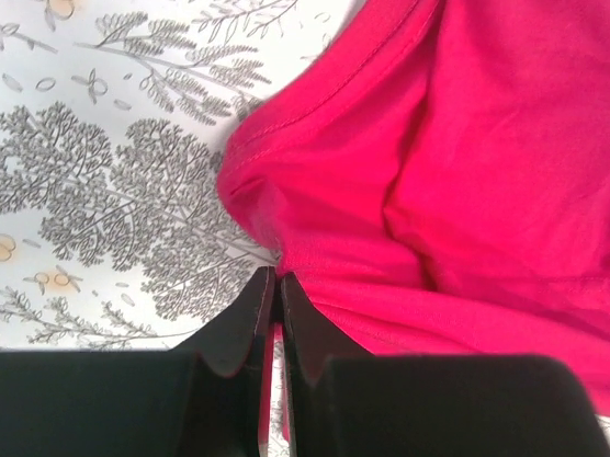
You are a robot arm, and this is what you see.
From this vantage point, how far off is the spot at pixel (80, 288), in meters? About 0.208 meters.
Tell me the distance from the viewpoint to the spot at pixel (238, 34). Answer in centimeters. About 16.8 centimeters.
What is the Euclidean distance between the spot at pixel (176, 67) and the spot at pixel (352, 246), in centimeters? About 11.2 centimeters.
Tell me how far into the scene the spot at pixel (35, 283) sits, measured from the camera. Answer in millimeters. About 201 millimeters.
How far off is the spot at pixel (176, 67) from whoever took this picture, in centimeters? About 16.9 centimeters.
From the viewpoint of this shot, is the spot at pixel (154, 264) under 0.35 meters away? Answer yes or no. Yes.
